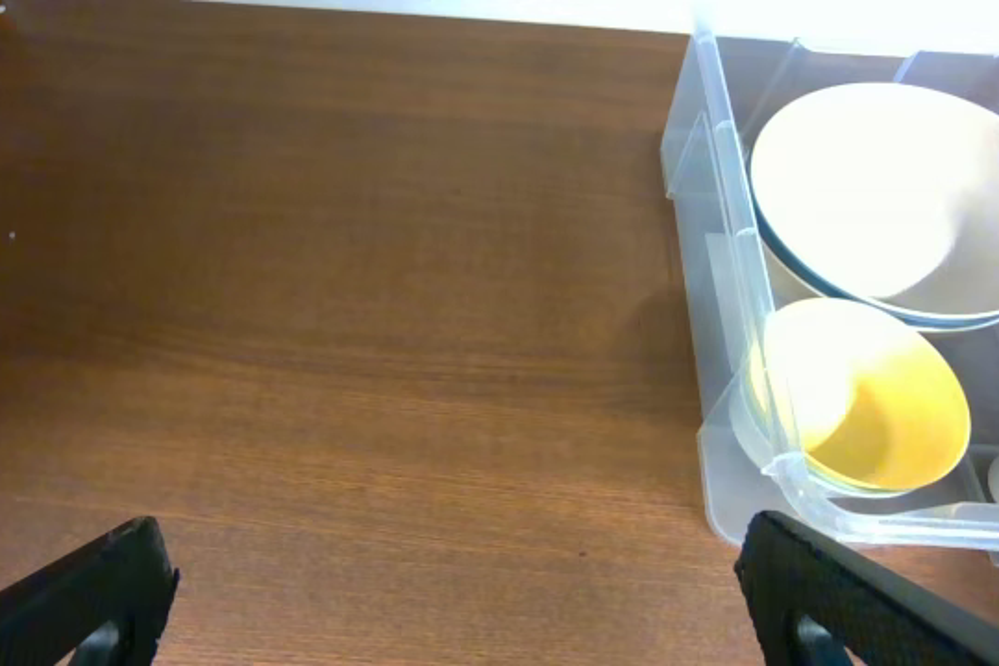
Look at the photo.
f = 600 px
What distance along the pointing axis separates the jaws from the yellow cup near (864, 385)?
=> 0.253 m more.
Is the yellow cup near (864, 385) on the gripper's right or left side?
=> Right, judging by the image.
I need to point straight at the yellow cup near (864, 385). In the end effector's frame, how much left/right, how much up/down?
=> It's 0.254 m right and 0.122 m down.
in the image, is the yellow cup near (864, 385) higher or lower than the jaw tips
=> The yellow cup near (864, 385) is higher in the image.
